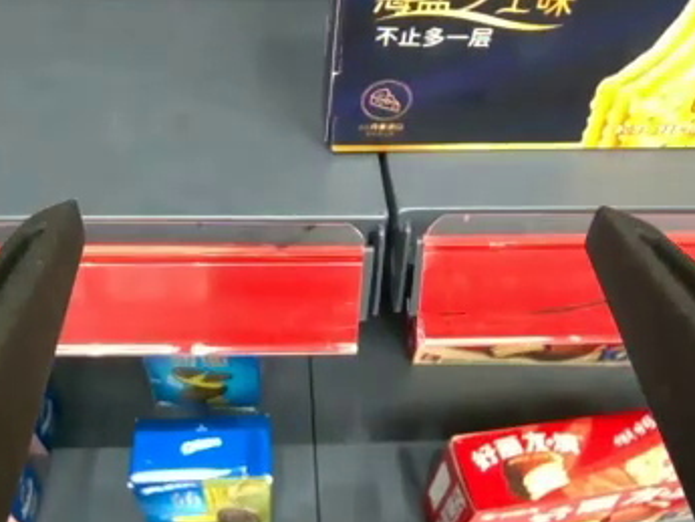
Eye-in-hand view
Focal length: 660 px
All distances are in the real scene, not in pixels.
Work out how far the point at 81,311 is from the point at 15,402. Straight line: 13.8 cm.
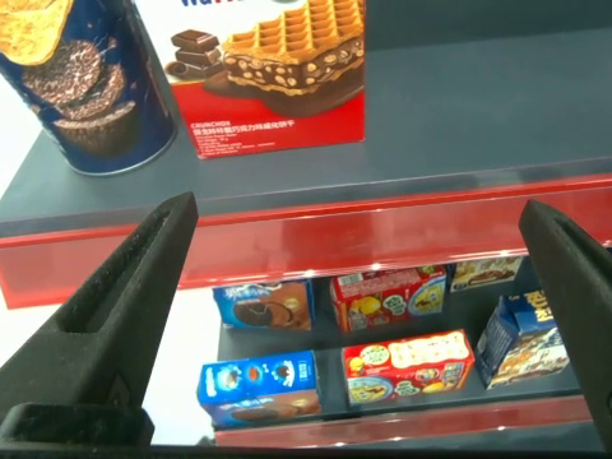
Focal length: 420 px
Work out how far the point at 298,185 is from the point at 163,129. Straight line: 8.5 cm.
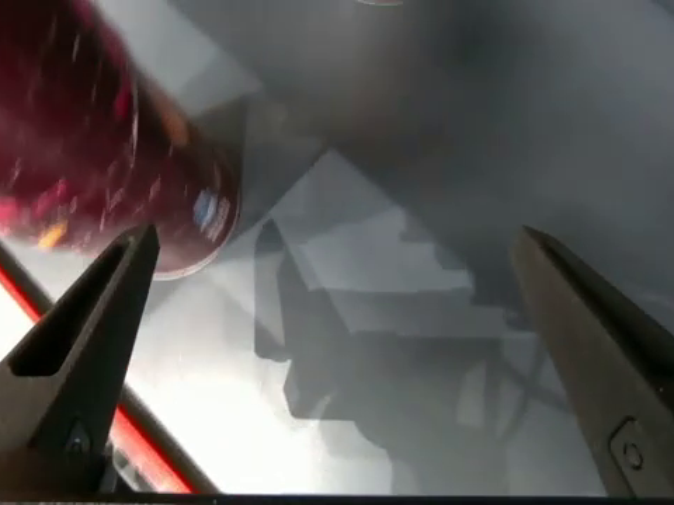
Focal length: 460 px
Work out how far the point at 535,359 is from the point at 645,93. Straight line: 14.8 cm.
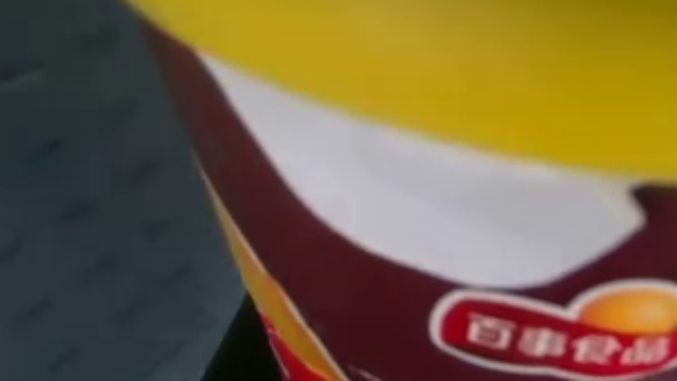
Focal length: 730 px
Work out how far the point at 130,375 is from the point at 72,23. Straight line: 13.5 cm.
